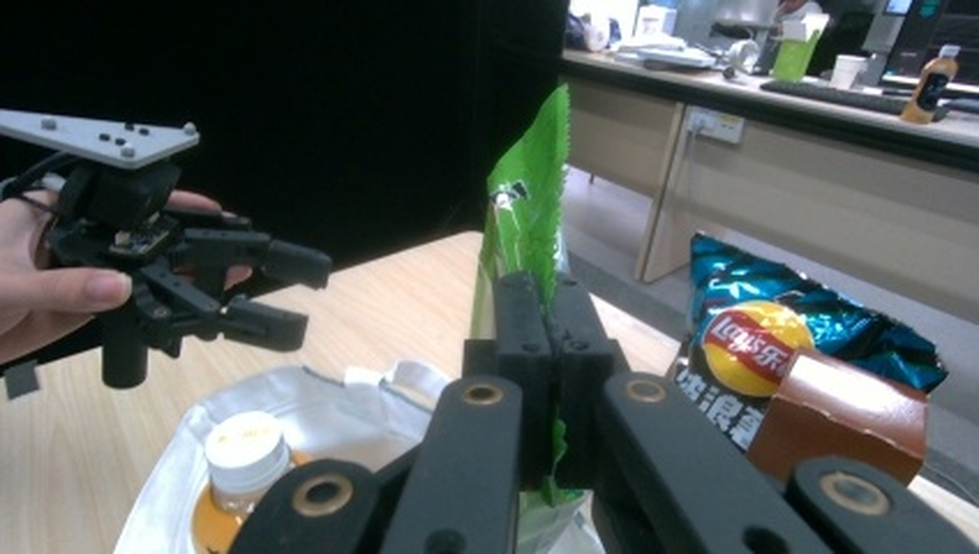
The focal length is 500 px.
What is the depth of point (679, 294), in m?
1.770
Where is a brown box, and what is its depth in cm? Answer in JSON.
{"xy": [843, 412], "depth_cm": 20.2}
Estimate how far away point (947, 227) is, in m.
1.142
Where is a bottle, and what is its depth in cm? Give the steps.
Position in the image: (250, 455)
Edges: (192, 523), (279, 420)
Size in pixels = √((279 − 192)² + (523 − 420)²) = 135 px
Actual size ≈ 5.9 cm
Distance = focal length × actual size ÷ size in pixels = 500 × 5.9 ÷ 135 = 21.9 cm
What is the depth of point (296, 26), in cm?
117.6
